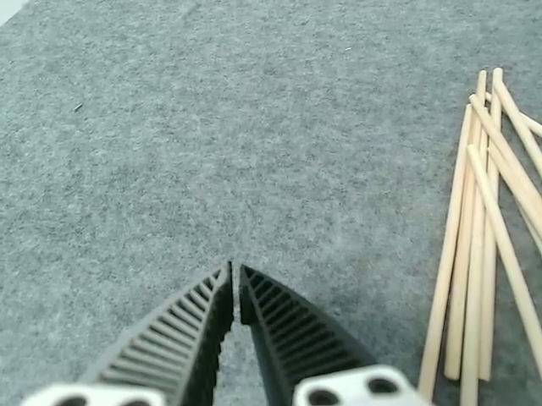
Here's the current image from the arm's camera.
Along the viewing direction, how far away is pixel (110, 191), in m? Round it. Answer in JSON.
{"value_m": 0.23}
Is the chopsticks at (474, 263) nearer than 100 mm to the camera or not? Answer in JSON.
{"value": false}
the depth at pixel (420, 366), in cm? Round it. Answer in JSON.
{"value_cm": 15}
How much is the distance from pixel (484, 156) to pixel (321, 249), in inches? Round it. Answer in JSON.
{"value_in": 4}
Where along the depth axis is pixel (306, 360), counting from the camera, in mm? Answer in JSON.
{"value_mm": 85}
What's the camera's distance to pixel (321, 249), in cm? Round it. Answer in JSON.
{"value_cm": 18}
